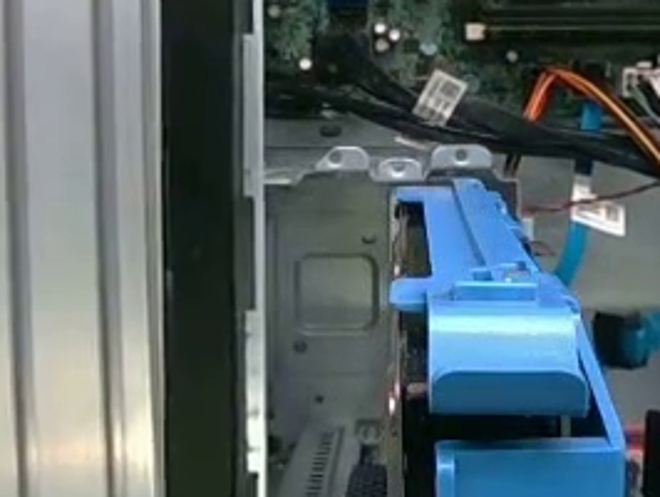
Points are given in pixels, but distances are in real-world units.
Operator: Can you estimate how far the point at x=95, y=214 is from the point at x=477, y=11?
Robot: 19.2cm
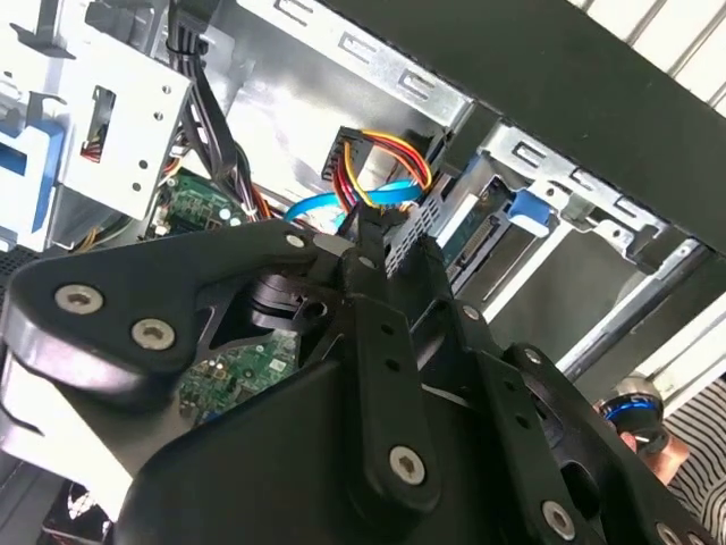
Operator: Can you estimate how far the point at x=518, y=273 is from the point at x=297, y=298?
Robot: 12.4cm
